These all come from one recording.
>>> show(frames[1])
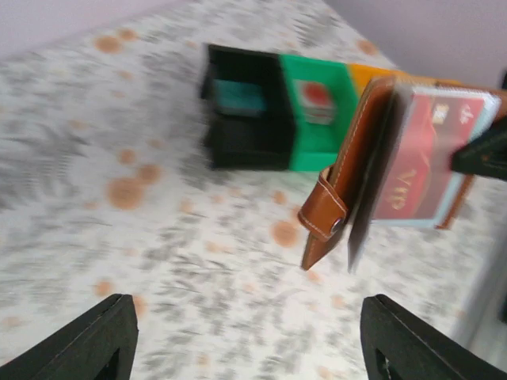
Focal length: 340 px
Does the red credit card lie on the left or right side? Right
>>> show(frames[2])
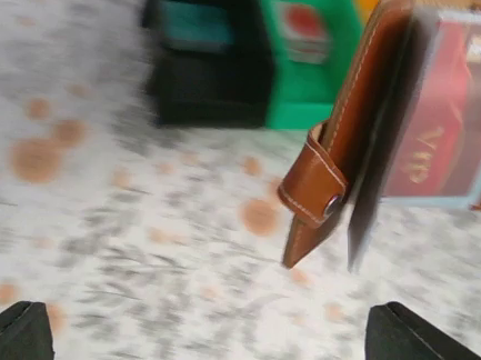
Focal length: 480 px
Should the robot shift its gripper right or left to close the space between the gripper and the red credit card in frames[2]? Right
